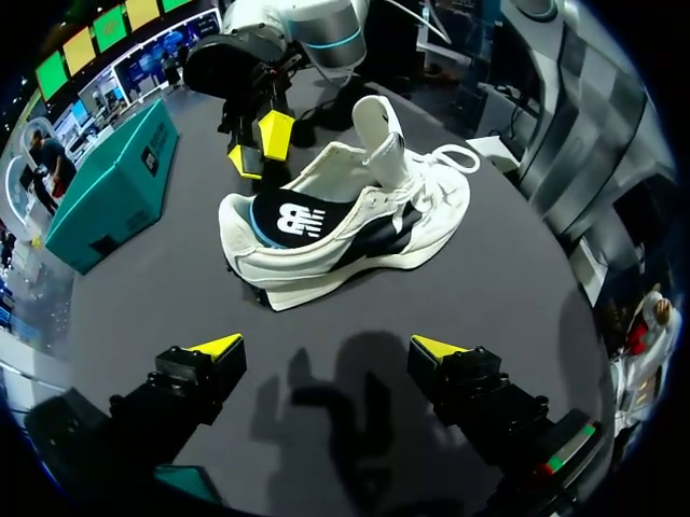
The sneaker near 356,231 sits 17.1 cm from the camera.
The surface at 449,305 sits 22.5 cm from the camera.
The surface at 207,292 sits 24.6 cm from the camera.
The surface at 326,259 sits 18.0 cm from the camera.
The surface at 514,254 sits 24.8 cm from the camera.
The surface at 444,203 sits 21.8 cm from the camera.
